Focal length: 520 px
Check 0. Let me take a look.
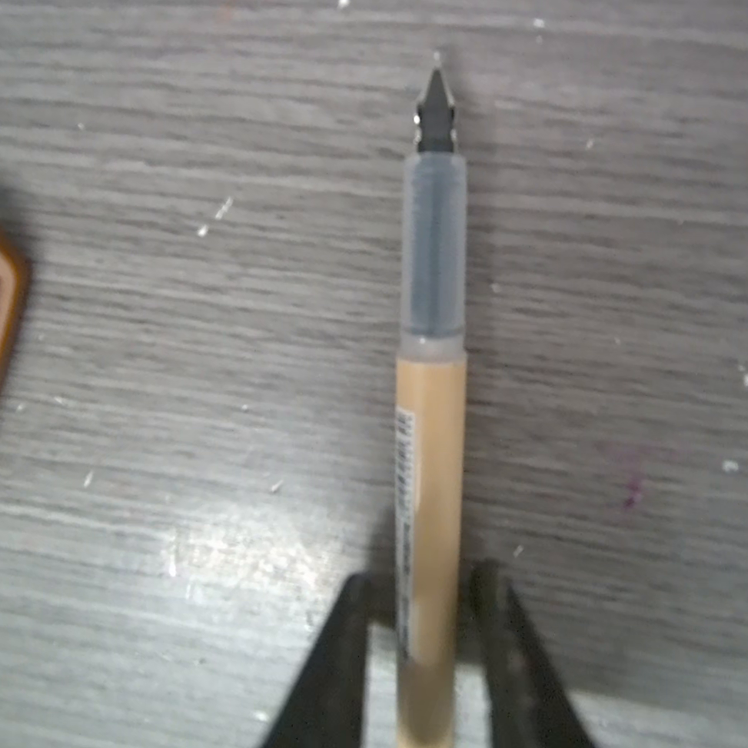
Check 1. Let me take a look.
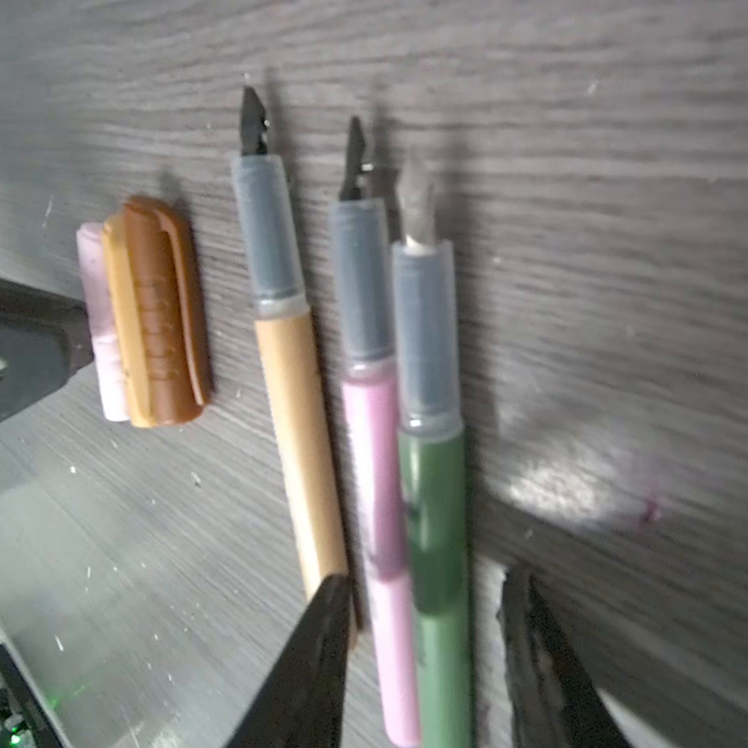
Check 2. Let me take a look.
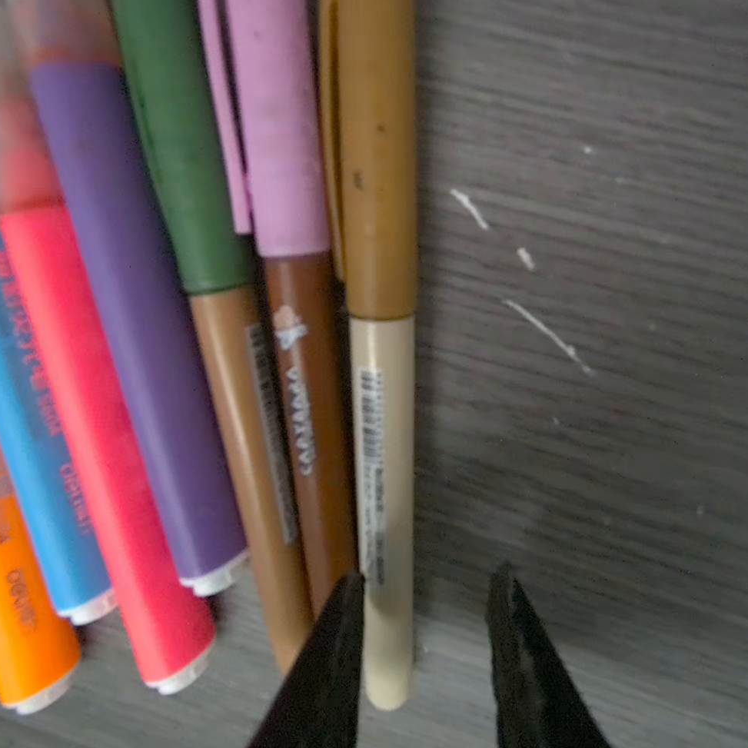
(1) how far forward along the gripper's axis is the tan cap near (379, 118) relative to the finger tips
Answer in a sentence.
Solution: Ignoring sideways offset, the tan cap near (379, 118) is ahead of the fingertips along the tool axis by 0.027 m.
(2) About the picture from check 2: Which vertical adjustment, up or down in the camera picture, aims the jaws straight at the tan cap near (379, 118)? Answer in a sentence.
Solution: In the camera picture, the jaws need to travel toward the tan cap near (379, 118) by going up.
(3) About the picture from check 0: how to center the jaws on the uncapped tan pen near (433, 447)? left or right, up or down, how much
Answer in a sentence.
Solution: To face the uncapped tan pen near (433, 447) head-on, the hand should translate 0.001 m to the right and 0.031 m up.
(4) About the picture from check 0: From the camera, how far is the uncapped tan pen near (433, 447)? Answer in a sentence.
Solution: From the look of it, the uncapped tan pen near (433, 447) is 0.083 m from the camera.
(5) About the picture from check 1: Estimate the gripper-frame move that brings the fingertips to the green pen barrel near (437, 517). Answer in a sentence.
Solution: Reaching the green pen barrel near (437, 517) means the fingers travel 0.002 m to the right, 0.015 m up and 0.004 m forward.
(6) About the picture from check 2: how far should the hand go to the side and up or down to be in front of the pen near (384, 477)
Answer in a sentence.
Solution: Centering the claw on the pen near (384, 477) means moving it 0.008 m to the left and 0.016 m up.
